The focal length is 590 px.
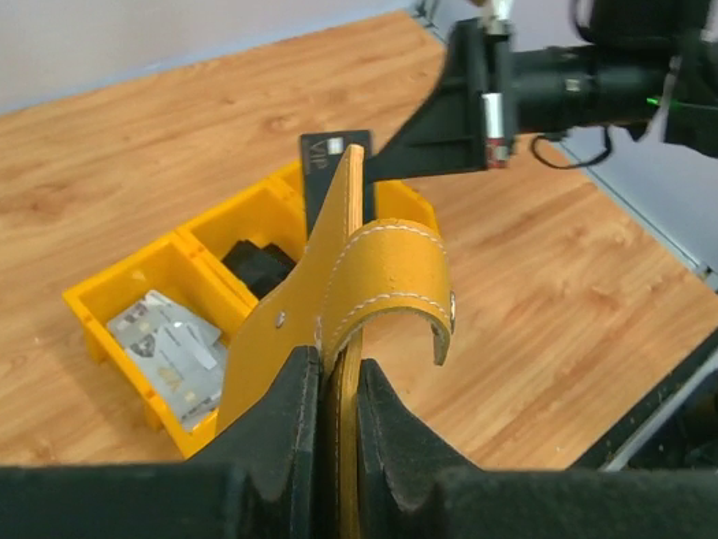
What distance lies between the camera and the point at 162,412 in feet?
1.53

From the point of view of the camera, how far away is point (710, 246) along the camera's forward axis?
0.88 m

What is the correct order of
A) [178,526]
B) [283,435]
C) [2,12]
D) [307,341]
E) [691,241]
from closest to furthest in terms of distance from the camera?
[178,526] → [283,435] → [307,341] → [2,12] → [691,241]

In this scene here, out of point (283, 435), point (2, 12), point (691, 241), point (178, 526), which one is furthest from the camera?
point (691, 241)

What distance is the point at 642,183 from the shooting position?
3.034 feet

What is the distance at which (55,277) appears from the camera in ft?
1.95

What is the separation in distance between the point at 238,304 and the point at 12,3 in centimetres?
42.1

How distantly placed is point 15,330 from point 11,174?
0.20 m

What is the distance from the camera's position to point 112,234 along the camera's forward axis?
63.8cm

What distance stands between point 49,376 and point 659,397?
0.65 metres

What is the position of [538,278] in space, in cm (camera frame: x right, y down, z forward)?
(22.3, 1.2, 74.2)

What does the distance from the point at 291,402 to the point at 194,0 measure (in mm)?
789

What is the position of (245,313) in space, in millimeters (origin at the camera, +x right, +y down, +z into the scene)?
(-102, 40, 528)

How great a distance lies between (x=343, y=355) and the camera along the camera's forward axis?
121mm

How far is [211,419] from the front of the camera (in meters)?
0.50

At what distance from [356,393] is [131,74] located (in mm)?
792

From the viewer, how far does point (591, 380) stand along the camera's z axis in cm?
67.0

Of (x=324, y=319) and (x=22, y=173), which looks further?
(x=22, y=173)

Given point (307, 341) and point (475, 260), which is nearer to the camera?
point (307, 341)

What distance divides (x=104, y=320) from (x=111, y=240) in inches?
4.64

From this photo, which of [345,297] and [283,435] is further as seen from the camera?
[345,297]

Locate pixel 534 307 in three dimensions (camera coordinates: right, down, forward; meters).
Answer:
(0.210, 0.046, 0.714)

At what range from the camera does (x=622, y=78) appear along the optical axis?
39.6cm
